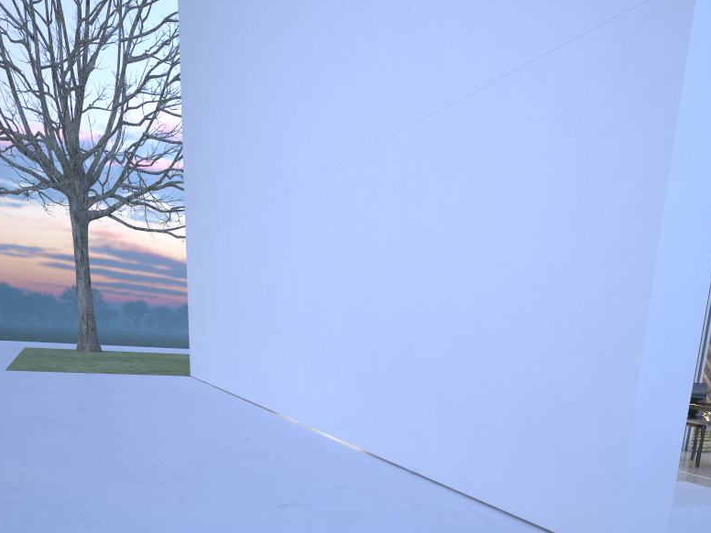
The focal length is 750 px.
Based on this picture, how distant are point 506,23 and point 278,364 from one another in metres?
3.04

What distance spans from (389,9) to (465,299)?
1455 millimetres

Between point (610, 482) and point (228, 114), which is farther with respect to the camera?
point (228, 114)

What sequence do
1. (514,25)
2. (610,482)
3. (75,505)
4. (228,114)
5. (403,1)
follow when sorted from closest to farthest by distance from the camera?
(610,482) → (75,505) → (514,25) → (403,1) → (228,114)

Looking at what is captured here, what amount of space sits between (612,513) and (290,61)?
12.8ft

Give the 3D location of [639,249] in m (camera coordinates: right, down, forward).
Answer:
(0.74, -0.05, 2.11)

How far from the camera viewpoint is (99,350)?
47.4 ft

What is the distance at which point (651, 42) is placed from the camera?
2.21 m

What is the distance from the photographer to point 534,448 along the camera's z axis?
2.42 metres

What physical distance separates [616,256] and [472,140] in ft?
3.23

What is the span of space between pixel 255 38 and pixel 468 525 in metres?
4.55

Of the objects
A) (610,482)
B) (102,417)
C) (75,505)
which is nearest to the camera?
(610,482)

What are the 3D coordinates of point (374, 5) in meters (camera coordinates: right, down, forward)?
(0.10, -1.05, 4.07)

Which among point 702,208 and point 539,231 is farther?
point 539,231

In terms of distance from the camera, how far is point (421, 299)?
334 cm

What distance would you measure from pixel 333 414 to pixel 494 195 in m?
1.85

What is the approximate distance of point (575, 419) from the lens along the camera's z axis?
224 cm

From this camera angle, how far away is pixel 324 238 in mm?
4593

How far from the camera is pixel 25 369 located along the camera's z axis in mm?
8758

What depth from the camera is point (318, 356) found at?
4614mm

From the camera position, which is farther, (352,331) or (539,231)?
(352,331)

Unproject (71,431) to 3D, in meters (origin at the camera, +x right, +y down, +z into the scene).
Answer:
(-1.51, 0.82, 4.08)

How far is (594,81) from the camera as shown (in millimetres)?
2412
